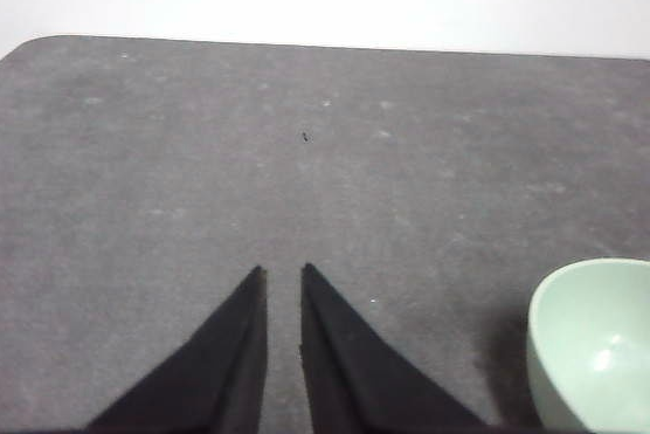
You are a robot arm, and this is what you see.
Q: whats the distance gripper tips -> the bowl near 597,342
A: About 0.221 metres straight-line.
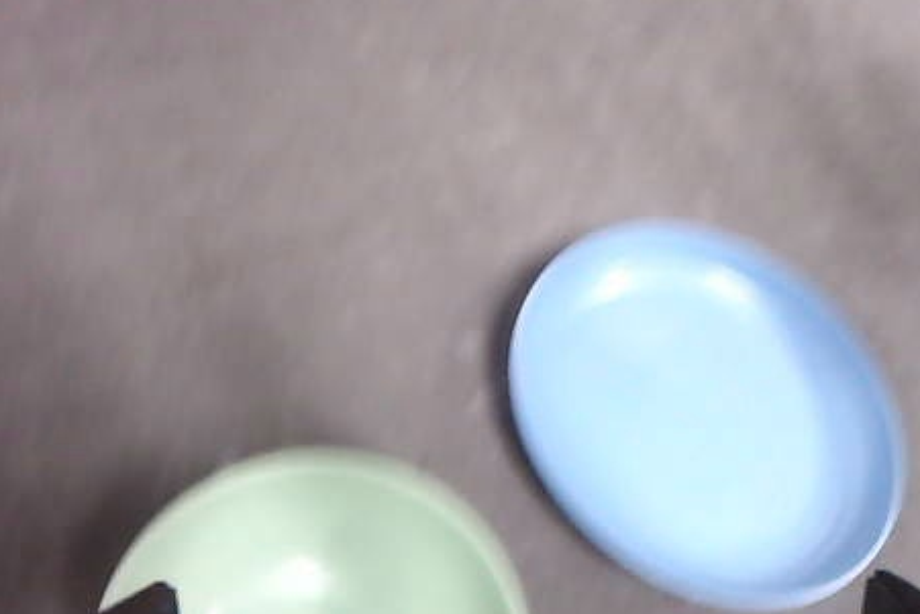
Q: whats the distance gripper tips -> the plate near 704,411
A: About 0.340 metres straight-line.
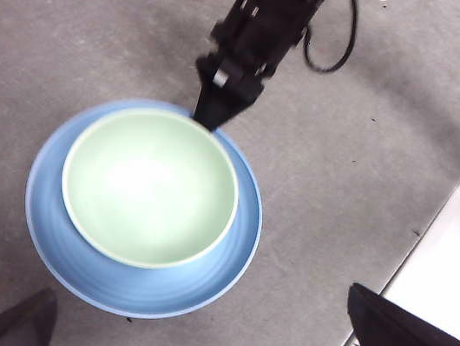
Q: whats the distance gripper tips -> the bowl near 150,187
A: About 0.243 metres straight-line.
